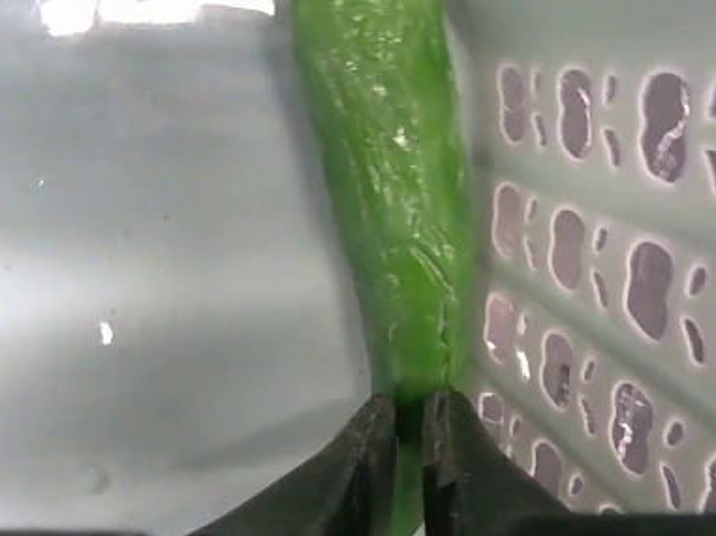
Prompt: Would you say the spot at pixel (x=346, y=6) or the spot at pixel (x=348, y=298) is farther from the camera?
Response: The spot at pixel (x=348, y=298).

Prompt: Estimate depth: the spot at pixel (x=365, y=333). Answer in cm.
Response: 15 cm.

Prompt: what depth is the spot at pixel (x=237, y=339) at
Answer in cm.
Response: 16 cm.

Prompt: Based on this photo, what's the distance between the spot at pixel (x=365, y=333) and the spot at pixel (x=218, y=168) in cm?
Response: 4 cm.

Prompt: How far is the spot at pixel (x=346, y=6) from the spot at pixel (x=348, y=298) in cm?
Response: 6 cm.

